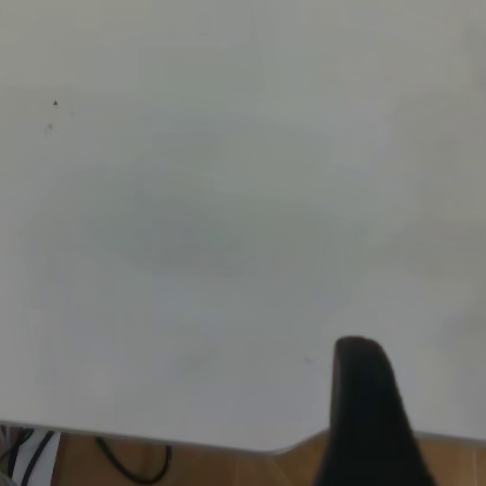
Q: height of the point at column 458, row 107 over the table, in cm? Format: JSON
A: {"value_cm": 0.0}
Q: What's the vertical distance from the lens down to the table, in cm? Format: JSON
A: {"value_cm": 47.9}
